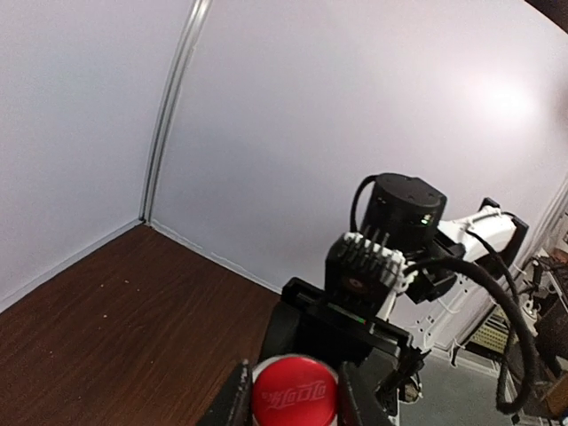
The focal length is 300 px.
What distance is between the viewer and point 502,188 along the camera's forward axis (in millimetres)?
591

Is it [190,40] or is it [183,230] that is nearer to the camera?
[190,40]

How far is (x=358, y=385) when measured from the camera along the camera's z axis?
0.249 ft

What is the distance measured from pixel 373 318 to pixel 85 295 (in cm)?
58.0

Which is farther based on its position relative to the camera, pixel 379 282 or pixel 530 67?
pixel 530 67

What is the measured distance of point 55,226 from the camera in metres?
0.496

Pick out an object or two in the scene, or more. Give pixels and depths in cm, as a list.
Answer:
- cap (294, 393): 8.1 cm

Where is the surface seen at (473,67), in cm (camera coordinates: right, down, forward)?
(40.5, -34.6, 52.1)

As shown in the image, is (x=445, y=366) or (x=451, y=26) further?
(x=445, y=366)

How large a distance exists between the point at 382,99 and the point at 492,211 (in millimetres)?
345

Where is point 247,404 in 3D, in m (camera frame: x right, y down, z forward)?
(-0.014, 0.057, 0.081)

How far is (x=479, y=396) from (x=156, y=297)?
34.63 inches

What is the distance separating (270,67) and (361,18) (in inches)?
9.52

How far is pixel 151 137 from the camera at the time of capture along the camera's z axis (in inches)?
28.37

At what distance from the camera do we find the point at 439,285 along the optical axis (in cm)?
26.5

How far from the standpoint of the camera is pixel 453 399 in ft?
1.947

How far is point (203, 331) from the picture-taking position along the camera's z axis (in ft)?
1.854

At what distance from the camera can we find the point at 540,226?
1.914 ft
